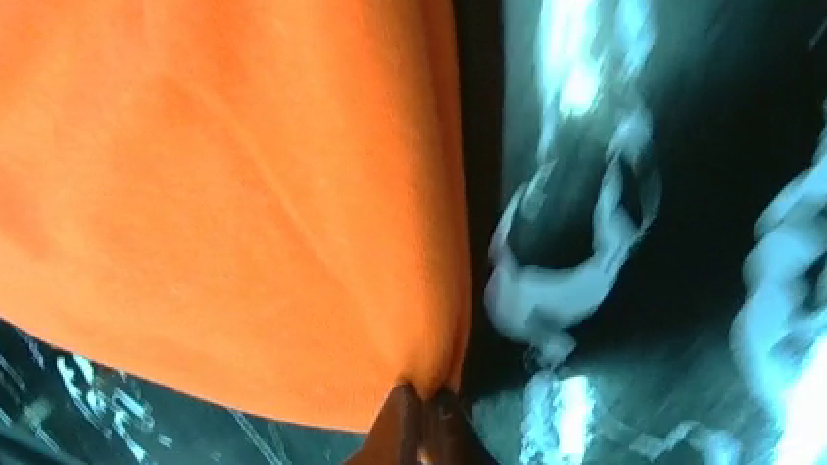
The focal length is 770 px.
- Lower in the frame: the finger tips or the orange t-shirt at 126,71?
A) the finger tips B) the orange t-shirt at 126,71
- A
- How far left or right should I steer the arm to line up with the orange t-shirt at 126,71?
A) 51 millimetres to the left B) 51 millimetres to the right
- A
